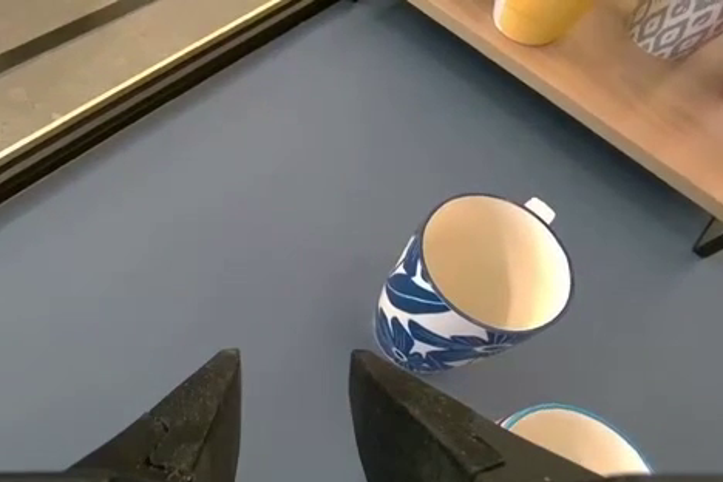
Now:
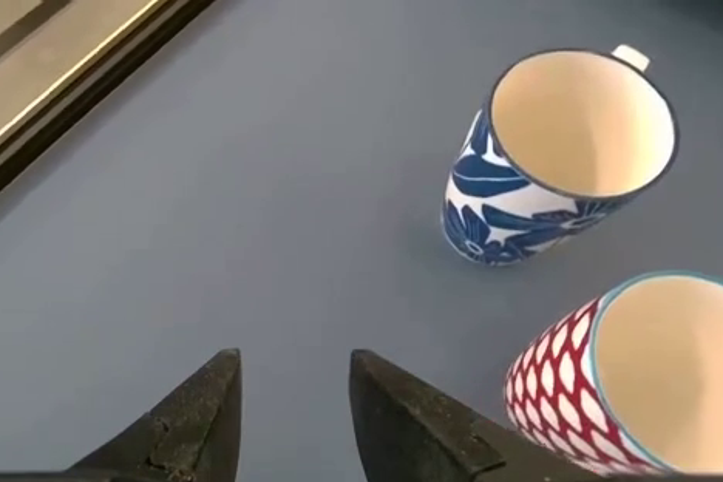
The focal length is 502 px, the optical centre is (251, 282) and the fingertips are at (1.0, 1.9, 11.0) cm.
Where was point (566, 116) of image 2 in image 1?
[485, 254]
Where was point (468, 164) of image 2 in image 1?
[400, 282]
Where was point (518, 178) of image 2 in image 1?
[440, 303]
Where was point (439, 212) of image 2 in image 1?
[371, 316]
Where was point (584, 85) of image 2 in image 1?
[503, 230]
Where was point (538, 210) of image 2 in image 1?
[455, 333]
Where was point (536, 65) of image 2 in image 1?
[465, 205]
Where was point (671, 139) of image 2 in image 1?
[567, 290]
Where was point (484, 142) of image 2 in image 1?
[414, 266]
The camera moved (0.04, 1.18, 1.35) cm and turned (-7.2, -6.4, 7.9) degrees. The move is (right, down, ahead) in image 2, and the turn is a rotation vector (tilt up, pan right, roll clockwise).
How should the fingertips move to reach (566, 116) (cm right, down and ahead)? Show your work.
In image 1: (485, 254)
Lens distortion: small
Without the rotation = (485, 254) rotated by (7.2, 6.4, -7.9) degrees = (552, 147)
Shift in y = 147 - 116 = 31 px
Pixels from centre = 147 - 282 = -135 px
Depth = (focal length × move down - pixels from centre × move ahead) / shift = (502 × 1.18 - (-135) × 1.35) / 31 = (592.36 - (-182.25)) / 31 = 774.61 / 31 = 25.0 cm
Right of the camera ≈ 15.9 cm
Down from the camera ≈ -8.4 cm
Offset = (right, down, depth) - fingertips = (15.9, -8.4, 25.0) - (1.0, 1.9, 11.0) = (14.9, -10.3, 14.0) cm
If I closed now, would that point be between the fingertips? no
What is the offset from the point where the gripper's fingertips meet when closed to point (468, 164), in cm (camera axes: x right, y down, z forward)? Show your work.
In image 1: (400, 282)
Lens distortion: small
Without the rotation = (400, 282) rotated by (7.2, 6.4, -7.9) degrees = (459, 192)
Shift in y = 192 - 164 = 28 px
Pixels from centre = 192 - 282 = -90 px
Depth = (focal length × move down - pixels from centre × move ahead) / shift = (502 × 1.18 - (-90) × 1.35) / 28 = (592.36 - (-121.5)) / 28 = 713.86 / 28 = 25.5 cm
Right of the camera = (x - centre x) × depth / focal length = (468 - 251) × 25.5 / 502 = 11.0 cm
Down from the camera = (y - centre y) × depth / focal length = (164 - 282) × 25.5 / 502 = -6.0 cm
Offset = (right, down, depth) - fingertips = (11.0, -6.0, 25.5) - (1.0, 1.9, 11.0) = (10.0, -7.9, 14.5) cm
If I closed now, would that point be between the fingertips? no
